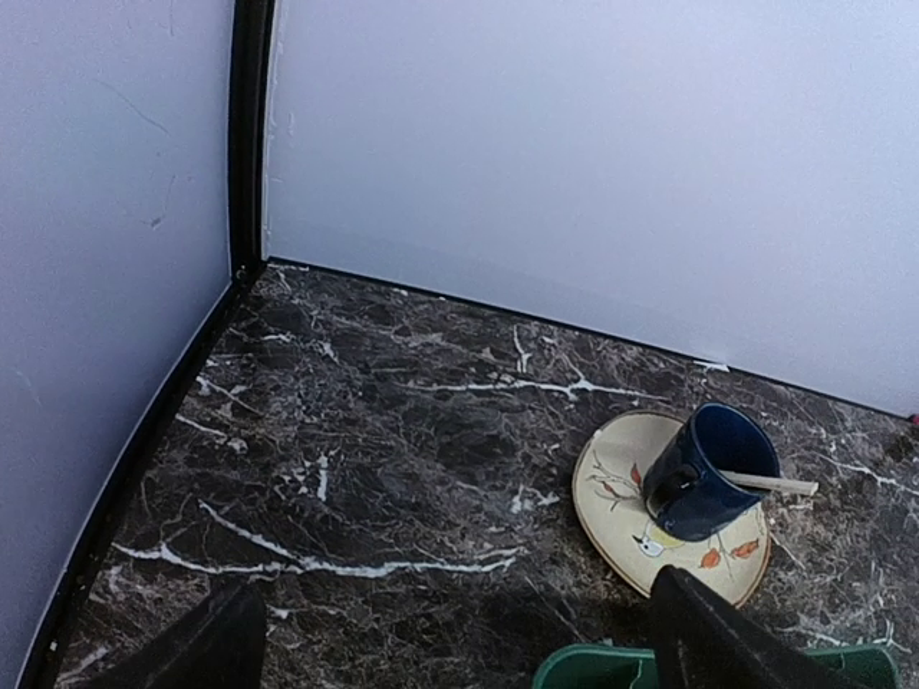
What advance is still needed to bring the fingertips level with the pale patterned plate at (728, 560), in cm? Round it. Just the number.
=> 18
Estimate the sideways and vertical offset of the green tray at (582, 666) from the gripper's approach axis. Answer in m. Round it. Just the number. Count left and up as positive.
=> (-0.07, -0.16)
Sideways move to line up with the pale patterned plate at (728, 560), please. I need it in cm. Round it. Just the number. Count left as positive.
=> -23
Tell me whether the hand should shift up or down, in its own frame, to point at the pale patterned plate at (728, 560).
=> down
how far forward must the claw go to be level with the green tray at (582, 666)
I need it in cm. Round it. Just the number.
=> 7
